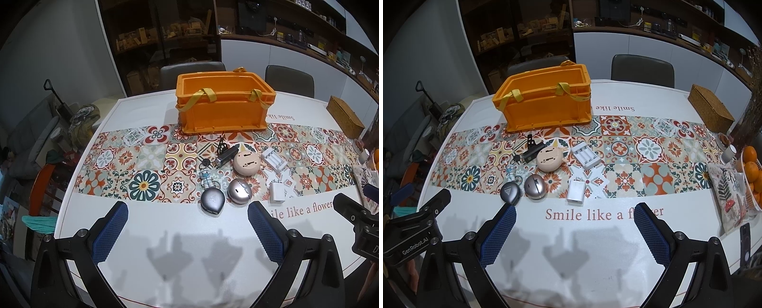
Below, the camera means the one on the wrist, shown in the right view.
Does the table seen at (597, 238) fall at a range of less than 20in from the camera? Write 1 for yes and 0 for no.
1

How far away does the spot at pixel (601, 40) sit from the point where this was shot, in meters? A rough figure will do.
0.79m.

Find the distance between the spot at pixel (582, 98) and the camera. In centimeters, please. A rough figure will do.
39cm.

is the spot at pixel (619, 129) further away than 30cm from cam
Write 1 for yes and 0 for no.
1

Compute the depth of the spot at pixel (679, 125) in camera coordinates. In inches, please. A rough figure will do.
18in.

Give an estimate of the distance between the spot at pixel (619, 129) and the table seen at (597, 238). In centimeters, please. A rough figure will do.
33cm.

